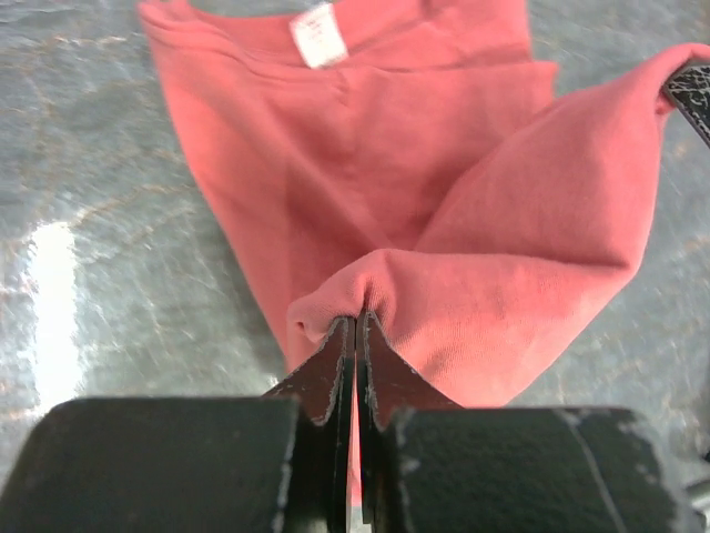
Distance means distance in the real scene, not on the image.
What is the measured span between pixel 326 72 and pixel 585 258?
0.593 feet

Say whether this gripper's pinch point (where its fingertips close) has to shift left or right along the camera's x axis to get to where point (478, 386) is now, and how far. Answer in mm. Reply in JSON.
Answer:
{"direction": "right", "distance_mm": 48}

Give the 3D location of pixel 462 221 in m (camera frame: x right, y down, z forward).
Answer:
(0.048, -0.022, 0.209)

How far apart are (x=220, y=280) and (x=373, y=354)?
171mm

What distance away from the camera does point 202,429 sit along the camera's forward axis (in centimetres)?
3.3

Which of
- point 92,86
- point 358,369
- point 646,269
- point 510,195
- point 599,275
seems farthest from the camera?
point 646,269

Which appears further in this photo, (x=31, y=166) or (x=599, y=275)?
(x=31, y=166)

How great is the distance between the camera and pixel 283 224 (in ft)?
0.84

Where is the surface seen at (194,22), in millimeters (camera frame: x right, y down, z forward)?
(-85, -124, 218)

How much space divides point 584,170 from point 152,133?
208 millimetres

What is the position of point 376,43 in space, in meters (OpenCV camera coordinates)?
(0.010, -0.141, 0.271)

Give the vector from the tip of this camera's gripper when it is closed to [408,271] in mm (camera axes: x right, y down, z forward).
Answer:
(18, -17, 1)

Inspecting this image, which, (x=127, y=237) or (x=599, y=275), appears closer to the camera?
(x=599, y=275)

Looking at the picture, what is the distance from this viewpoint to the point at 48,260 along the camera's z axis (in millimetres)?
214

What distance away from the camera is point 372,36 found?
0.27m

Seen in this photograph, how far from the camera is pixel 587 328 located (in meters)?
0.39

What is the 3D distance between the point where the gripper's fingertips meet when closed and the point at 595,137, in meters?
0.12

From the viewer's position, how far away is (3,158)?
20.2 cm

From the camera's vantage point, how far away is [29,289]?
0.21 m

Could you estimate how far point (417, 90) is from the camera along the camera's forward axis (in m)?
0.29

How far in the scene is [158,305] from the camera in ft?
0.78

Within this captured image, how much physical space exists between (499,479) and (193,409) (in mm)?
23

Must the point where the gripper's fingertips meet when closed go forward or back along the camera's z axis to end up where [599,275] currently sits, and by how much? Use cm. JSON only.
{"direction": "forward", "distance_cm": 2.1}

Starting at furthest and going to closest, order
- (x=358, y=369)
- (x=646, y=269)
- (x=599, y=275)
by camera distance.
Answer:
(x=646, y=269) > (x=599, y=275) > (x=358, y=369)

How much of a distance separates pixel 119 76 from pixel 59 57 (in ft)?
0.08

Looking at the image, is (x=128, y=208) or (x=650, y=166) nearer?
(x=650, y=166)

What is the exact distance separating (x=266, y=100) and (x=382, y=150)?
0.255 feet
